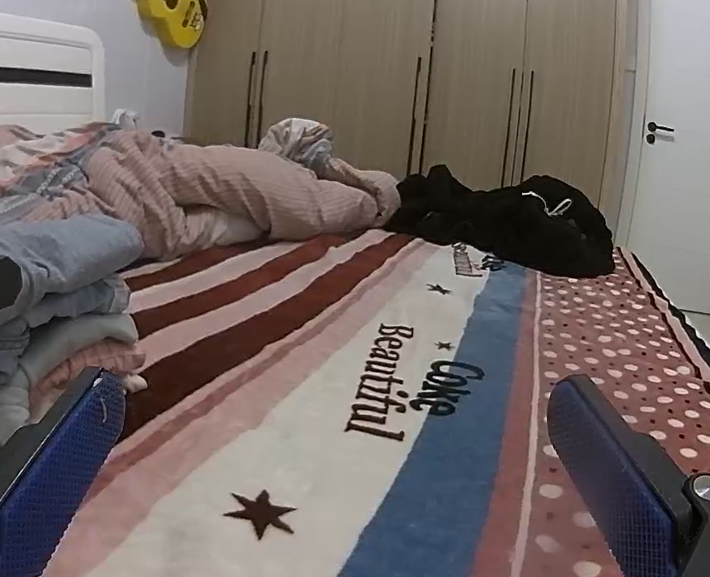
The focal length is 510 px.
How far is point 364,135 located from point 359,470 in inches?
80.45

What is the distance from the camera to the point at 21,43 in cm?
133.2

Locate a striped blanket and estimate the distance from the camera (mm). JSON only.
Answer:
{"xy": [312, 493], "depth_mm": 370}

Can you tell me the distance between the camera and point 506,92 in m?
2.025

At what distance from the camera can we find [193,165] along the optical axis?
99.3 cm

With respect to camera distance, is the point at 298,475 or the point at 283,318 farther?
the point at 283,318

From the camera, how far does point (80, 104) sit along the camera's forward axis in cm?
166.8

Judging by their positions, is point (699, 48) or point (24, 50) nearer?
point (24, 50)

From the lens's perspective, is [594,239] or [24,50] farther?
[24,50]

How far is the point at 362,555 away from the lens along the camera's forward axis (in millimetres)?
309

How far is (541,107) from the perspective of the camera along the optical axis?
1998 millimetres

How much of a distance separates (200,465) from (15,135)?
1.077 m

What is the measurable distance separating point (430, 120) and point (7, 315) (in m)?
2.092

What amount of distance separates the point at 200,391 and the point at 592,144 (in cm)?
203.3

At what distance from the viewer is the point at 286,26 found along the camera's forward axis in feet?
7.296

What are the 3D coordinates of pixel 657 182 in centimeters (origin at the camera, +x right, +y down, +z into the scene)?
(168.8, -53.3, 241.9)

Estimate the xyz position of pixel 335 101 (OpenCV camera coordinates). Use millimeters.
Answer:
(-89, -863, 2256)

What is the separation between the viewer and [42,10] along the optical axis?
1.473 meters
